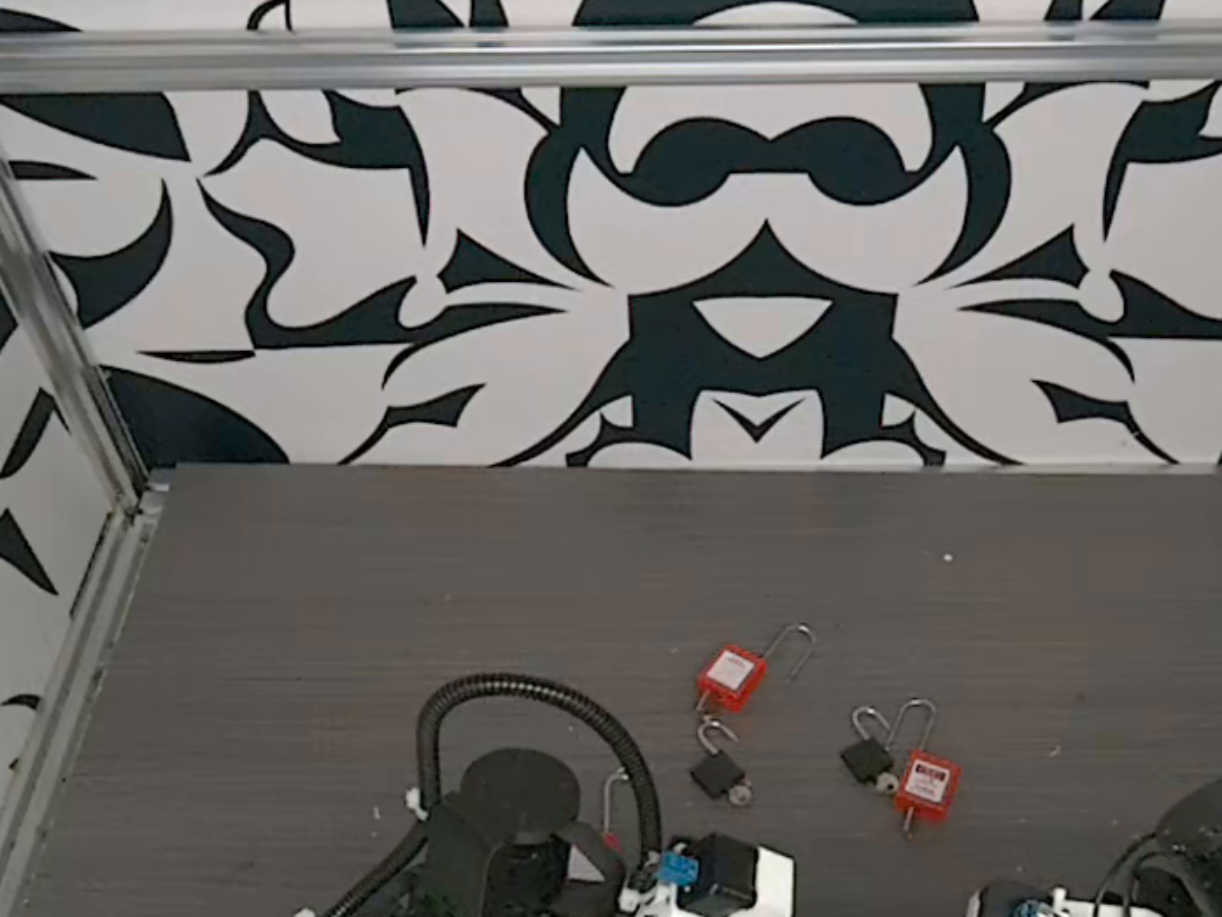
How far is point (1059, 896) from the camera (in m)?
0.624
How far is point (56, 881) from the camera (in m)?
1.016
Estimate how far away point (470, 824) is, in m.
0.602
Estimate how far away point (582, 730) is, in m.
0.567
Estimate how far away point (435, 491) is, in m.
1.262
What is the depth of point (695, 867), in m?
0.605
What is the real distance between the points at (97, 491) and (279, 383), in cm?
21.6
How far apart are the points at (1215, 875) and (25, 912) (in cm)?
82.2
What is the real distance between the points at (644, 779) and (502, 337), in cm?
67.3
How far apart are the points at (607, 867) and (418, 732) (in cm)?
11.0
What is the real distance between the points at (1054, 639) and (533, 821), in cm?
64.0
